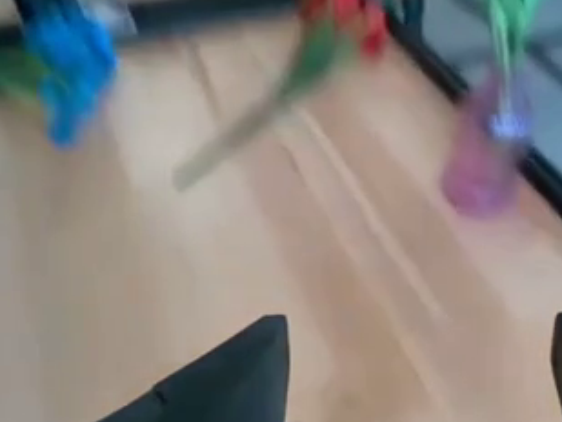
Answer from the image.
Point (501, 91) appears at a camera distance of 44.3 cm.
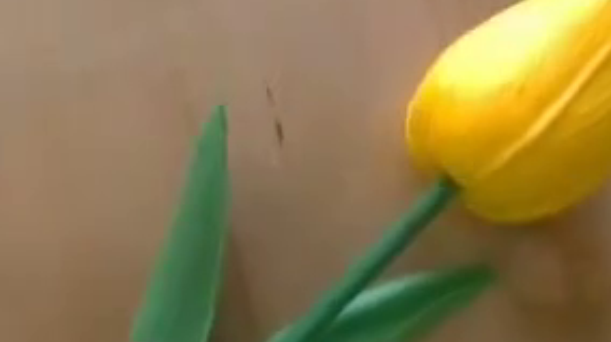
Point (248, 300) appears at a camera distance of 15.0 cm.
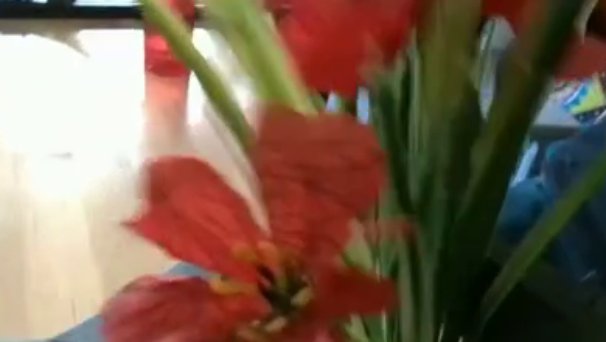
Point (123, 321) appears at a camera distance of 6.4 cm.
